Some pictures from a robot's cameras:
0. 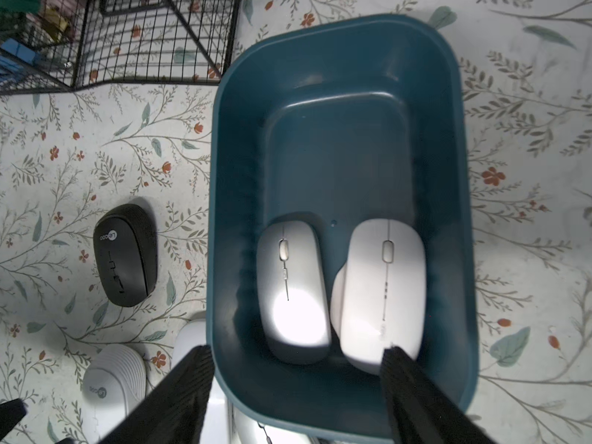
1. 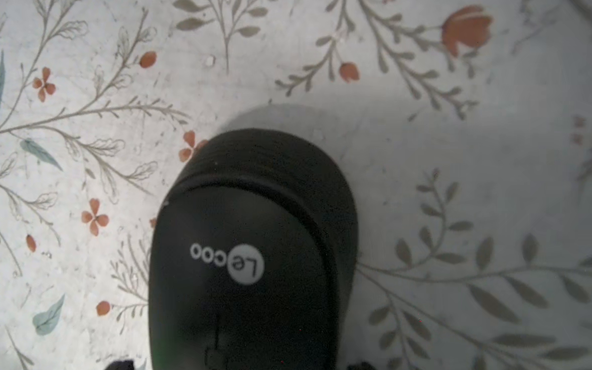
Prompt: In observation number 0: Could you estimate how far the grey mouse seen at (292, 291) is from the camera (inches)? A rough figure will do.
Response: 8

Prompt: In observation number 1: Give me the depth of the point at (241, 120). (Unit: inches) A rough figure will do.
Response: 4

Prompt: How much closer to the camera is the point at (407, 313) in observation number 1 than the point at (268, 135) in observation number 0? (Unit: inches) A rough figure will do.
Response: 5

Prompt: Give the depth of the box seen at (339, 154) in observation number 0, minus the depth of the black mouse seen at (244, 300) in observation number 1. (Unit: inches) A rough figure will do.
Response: 6

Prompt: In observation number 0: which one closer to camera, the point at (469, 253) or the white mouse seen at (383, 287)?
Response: point at (469, 253)

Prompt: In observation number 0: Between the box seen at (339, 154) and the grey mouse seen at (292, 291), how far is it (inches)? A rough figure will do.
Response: 5

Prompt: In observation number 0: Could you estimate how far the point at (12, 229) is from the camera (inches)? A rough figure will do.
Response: 13

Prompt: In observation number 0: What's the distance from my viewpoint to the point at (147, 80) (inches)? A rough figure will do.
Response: 11

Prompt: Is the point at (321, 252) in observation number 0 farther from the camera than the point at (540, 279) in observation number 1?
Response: Yes.

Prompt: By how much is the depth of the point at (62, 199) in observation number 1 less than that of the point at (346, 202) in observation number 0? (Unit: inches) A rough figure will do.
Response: 3

